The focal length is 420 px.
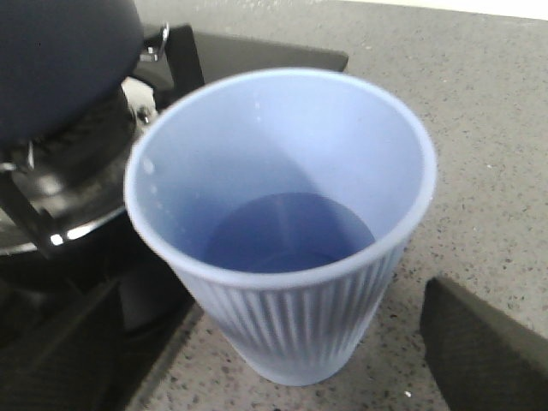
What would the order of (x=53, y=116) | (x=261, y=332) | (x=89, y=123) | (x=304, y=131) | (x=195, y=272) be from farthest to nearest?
(x=89, y=123) → (x=53, y=116) → (x=304, y=131) → (x=261, y=332) → (x=195, y=272)

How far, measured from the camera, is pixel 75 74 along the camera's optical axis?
0.193 meters

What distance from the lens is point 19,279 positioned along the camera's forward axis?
0.697 ft

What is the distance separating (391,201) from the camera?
5.22 inches

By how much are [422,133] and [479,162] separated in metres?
0.152

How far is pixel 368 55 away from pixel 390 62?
19 mm

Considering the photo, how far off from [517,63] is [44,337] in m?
0.337

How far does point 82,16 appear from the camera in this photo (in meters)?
0.186

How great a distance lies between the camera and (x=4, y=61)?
167 millimetres

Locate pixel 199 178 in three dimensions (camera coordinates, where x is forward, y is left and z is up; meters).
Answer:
(0.144, 0.027, 0.006)

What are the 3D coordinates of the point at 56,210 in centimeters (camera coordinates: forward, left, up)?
(23.2, 12.1, -0.7)

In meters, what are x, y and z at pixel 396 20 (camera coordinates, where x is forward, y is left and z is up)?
(0.364, -0.102, 0.151)

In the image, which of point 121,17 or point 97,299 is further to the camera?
point 121,17

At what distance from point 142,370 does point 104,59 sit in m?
0.144

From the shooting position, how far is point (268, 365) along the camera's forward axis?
0.144 meters

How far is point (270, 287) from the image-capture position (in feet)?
0.288

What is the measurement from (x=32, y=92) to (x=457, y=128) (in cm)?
23.4

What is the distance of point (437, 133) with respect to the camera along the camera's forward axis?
26.4 centimetres

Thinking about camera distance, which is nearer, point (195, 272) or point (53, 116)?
point (195, 272)

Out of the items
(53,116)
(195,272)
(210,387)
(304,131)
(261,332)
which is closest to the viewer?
(195,272)

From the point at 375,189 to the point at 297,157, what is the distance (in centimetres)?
3.3

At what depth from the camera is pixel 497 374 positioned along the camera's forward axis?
7.8 cm

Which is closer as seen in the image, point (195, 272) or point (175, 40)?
point (195, 272)
